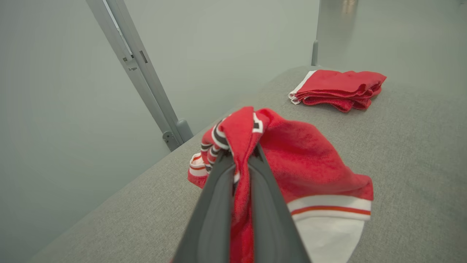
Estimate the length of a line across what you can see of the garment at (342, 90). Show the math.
Physical size ≈ 17.6 cm
Opposite edges: (294, 89), (379, 92)
Size in the image = sqrt((379 - 294)^2 + (92 - 89)^2) = 85 px
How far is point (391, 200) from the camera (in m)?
0.216
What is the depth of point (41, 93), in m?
0.376
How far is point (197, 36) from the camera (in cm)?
59.4
